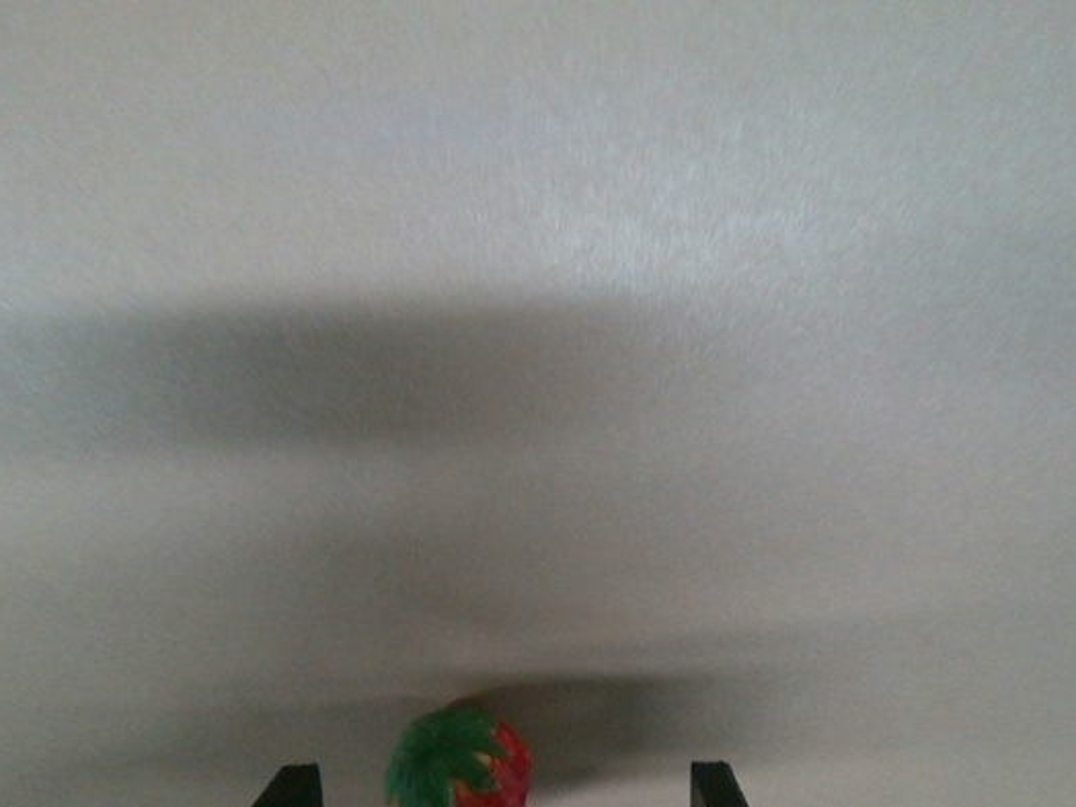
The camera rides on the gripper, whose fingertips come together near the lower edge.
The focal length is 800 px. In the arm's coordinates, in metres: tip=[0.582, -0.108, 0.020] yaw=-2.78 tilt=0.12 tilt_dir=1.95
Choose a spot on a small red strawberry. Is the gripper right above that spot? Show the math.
Small red strawberry: at (460, 769)
Where the gripper would land: (509, 760)
Gap right in the image ≈ -0.009 m
Gap up in the image ≈ 0.001 m
Image right, in the arm's axes = (cos(yaw), sin(yaw)) = (cos(-2.78), sin(-2.78)) = (-0.935, -0.354)
Image up, in the arm's axes = (-sin(yaw), cos(yaw)) = (0.354, -0.935)
Move = gap right · image right + gap up · image up = -0.009 · (-0.935, -0.354) + 0.001 · (0.354, -0.935) = (0.009, 0.002) m
Target = tip + move = (0.582, -0.108) + (0.009, 0.002) = (0.591, -0.106) m
Distance to move = √(0.009² + 0.002²) = 0.009 m
Lined up (within 0.02 m)? 0.009 < 0.02, so yes
